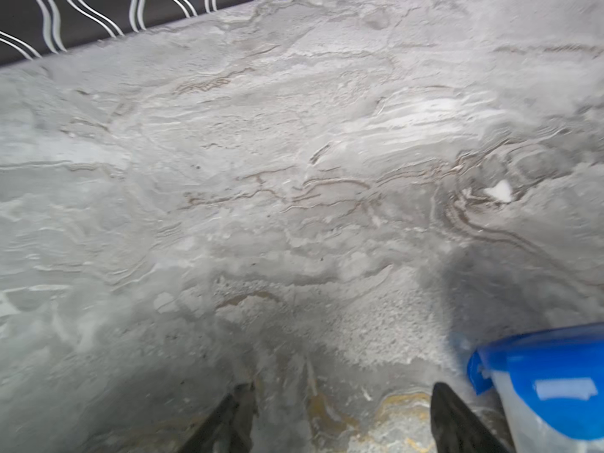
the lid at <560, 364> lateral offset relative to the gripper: right 7.6 cm
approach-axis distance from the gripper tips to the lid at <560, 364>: 0.7 cm
